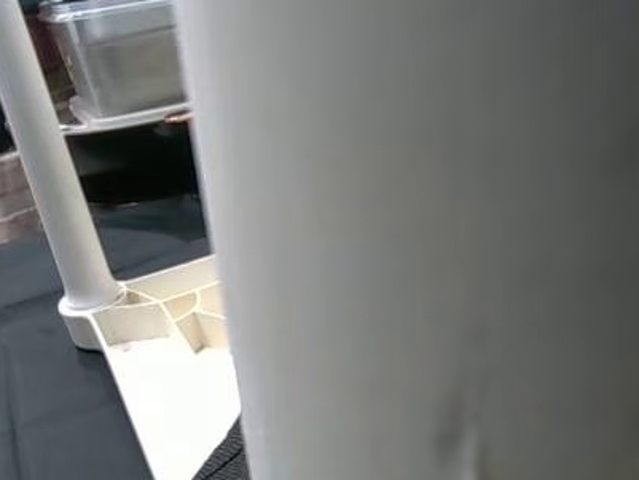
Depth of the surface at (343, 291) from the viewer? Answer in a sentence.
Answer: The surface at (343, 291) lies at roughly 1.7 inches from the camera.
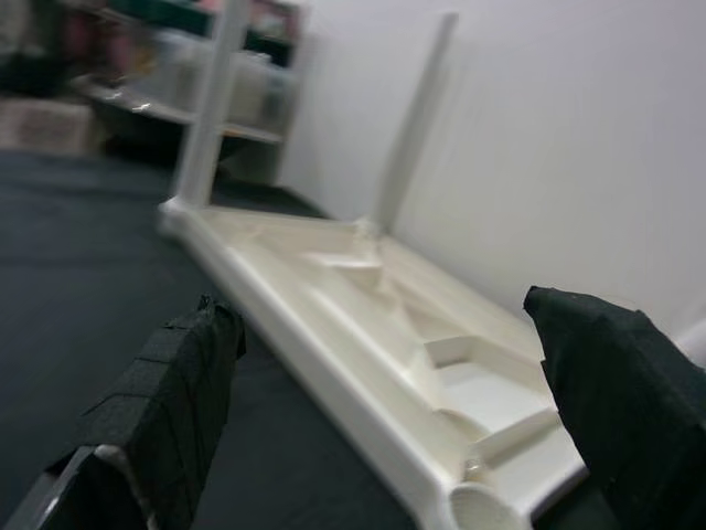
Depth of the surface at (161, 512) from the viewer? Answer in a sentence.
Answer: The surface at (161, 512) lies at roughly 2.6 inches from the camera.
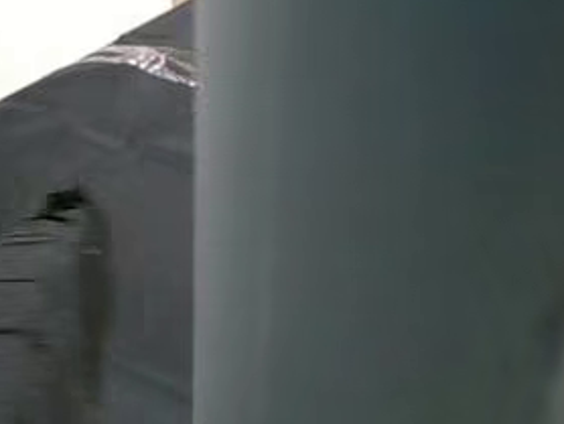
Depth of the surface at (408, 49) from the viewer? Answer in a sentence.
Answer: The surface at (408, 49) lies at roughly 1.3 inches from the camera.
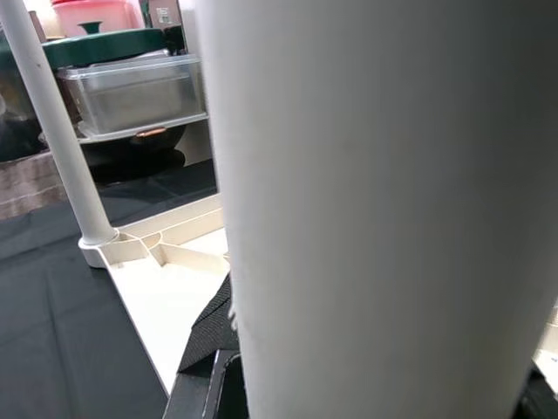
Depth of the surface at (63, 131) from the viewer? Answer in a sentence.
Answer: The surface at (63, 131) lies at roughly 16.1 inches from the camera.
